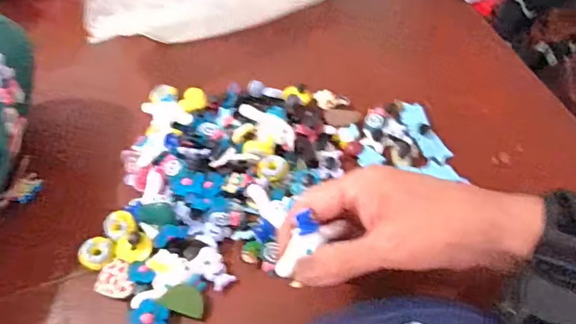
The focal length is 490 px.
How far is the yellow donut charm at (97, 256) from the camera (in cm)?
35.6
